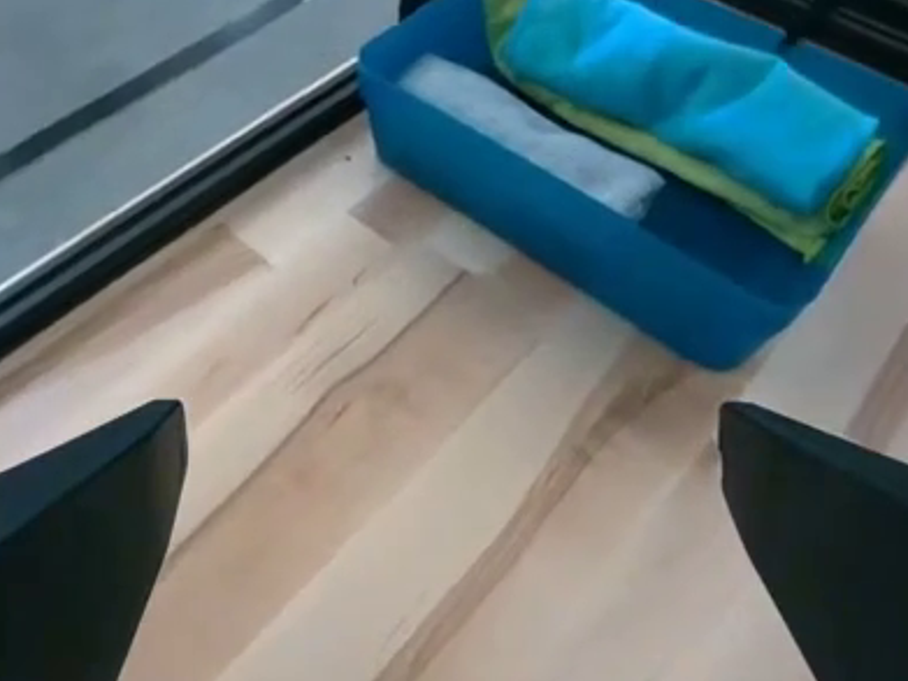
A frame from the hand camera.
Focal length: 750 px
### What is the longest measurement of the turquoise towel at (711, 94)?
19.6 centimeters.

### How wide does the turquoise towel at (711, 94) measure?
5.8 centimeters.

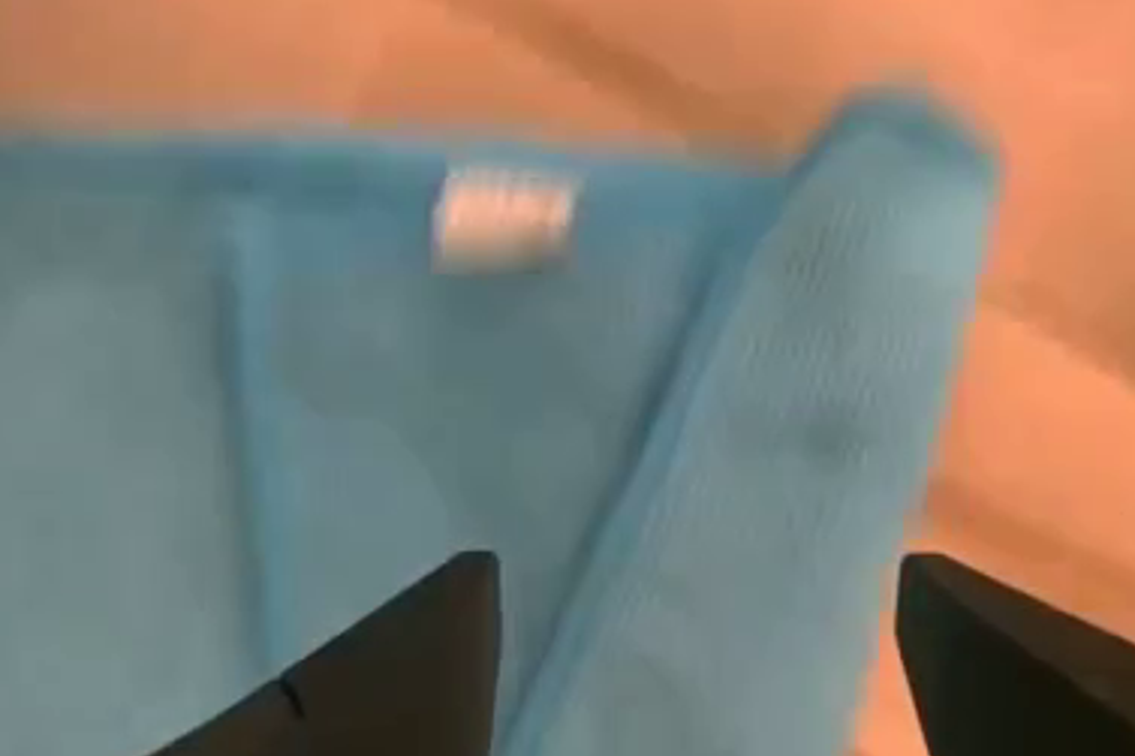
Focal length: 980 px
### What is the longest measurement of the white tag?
2.5 centimeters.

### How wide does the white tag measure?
1.8 centimeters.

